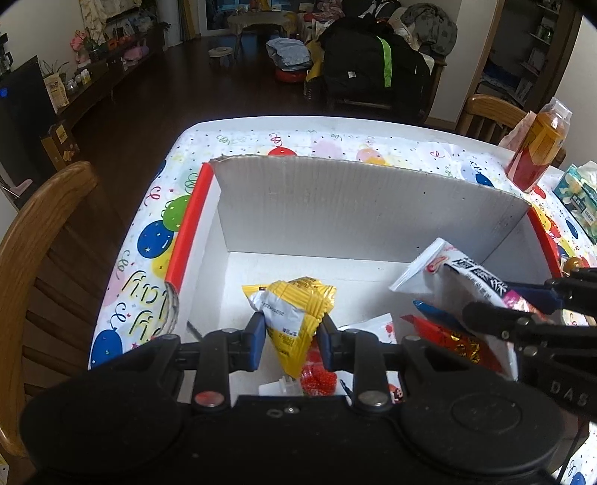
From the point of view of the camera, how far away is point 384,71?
137.8 centimetres

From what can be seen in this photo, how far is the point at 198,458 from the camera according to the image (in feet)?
0.136

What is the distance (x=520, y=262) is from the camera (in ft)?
0.621

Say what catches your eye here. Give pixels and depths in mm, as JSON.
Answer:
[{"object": "white cardboard box", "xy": [373, 208], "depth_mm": 207}, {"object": "red packet", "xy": [447, 335], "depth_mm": 158}, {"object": "yellow snack packet", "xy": [294, 320], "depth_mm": 134}]

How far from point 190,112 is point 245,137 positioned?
68.75 inches

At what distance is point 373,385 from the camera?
0.215ft

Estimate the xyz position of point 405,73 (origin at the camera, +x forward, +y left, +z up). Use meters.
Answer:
(1.352, -0.693, 1.116)

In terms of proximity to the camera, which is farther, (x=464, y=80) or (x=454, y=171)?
(x=464, y=80)

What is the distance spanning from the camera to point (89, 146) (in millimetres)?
1541

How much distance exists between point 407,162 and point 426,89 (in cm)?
161.2

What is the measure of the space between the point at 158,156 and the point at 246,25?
2004mm

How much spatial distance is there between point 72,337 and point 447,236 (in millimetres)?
532

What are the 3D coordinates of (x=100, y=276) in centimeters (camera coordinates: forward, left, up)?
(42.0, 35.2, -4.1)

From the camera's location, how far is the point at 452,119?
1.796m

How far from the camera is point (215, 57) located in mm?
2218

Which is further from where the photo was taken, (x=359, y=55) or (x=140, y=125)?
(x=140, y=125)

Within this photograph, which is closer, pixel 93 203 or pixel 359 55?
pixel 93 203

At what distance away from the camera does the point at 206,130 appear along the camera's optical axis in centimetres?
37.1
